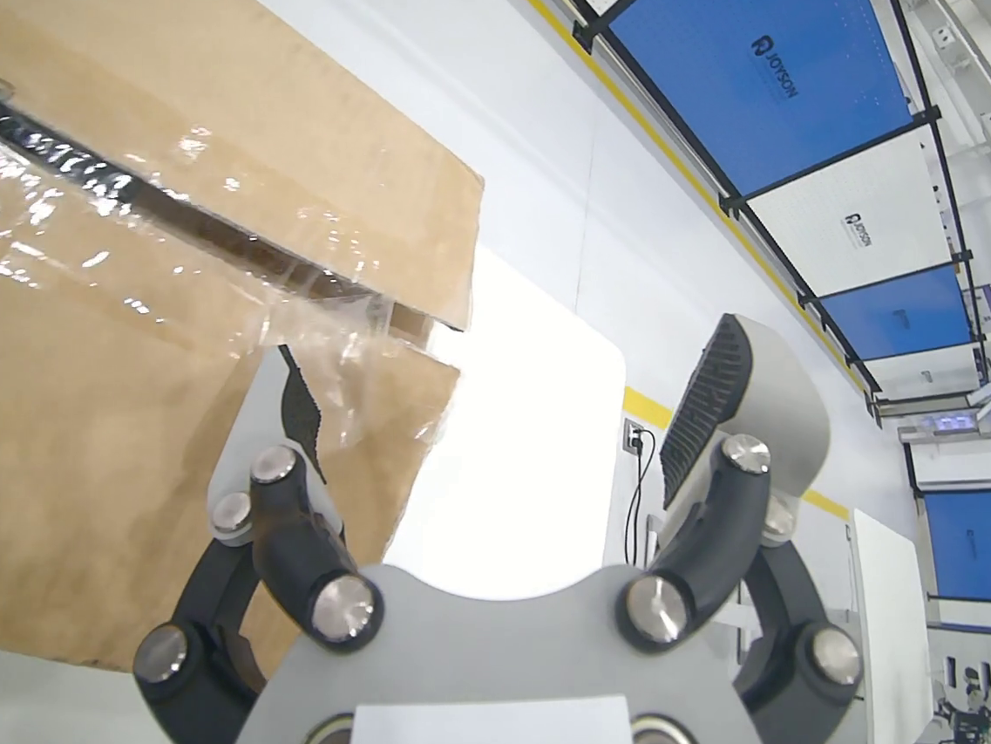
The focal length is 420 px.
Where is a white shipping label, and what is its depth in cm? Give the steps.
Pixel: (550, 729)
Opposite edges: (352, 729), (630, 729)
Apparent size = 630 - 352 = 278 px
Physical size ≈ 3.3 cm
Distance from the camera = focal length · physical size / apparent size = 420 · 3.3 / 278 = 5.0 cm
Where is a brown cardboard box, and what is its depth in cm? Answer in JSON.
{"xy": [116, 336], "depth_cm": 11.9}
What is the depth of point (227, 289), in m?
0.138
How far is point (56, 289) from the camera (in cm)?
11.2
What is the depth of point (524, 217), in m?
1.434
